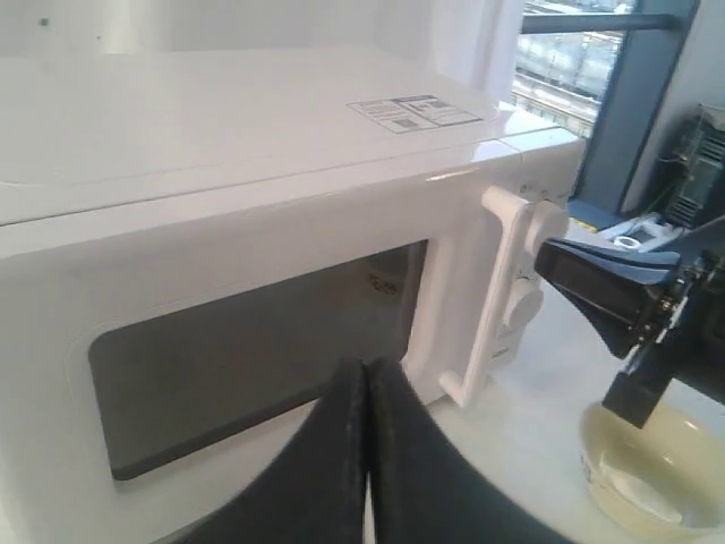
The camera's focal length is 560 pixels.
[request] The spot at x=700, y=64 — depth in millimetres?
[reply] 2177 mm
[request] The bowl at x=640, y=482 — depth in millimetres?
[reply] 457 mm
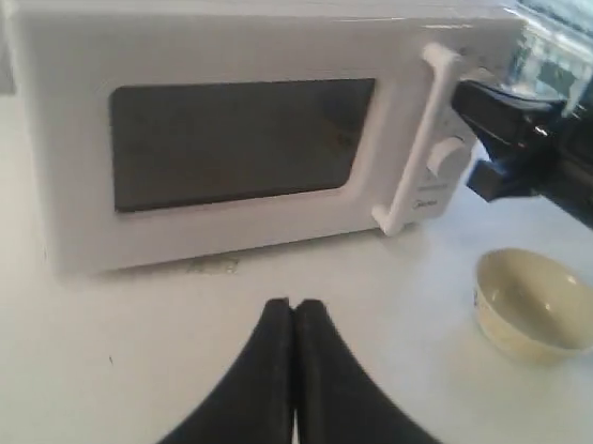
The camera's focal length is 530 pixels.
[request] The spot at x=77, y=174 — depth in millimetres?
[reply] 387 mm
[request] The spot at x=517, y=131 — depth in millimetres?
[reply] 350 mm
